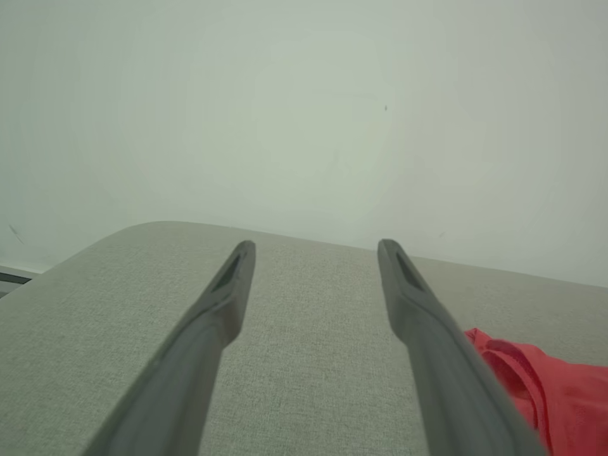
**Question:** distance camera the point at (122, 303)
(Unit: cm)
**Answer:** 33.1

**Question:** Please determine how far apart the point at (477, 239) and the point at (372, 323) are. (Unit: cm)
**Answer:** 50.2

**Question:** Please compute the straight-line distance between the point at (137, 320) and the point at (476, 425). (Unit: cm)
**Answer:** 32.6

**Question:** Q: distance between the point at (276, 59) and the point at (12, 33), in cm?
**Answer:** 55.8

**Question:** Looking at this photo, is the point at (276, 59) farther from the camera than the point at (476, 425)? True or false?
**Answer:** true

